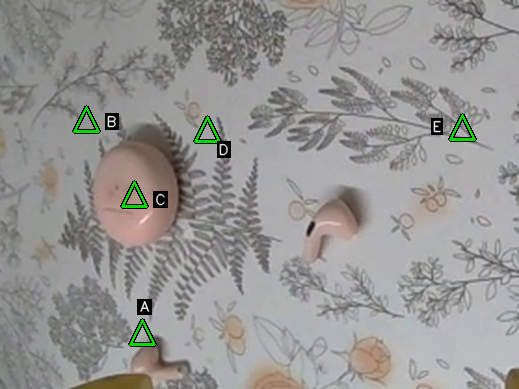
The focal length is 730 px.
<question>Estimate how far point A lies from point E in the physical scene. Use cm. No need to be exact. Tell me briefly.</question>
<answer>About 21 centimetres apart.</answer>
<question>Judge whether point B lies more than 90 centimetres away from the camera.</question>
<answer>no</answer>
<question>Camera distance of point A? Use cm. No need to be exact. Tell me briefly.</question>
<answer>Roughly 38 centimetres.</answer>
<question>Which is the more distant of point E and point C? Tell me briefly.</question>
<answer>Farther: point C</answer>
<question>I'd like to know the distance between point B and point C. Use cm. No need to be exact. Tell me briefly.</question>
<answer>Straight line: 8 centimetres.</answer>
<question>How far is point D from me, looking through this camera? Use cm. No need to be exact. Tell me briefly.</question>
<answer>The depth is 33 centimetres.</answer>
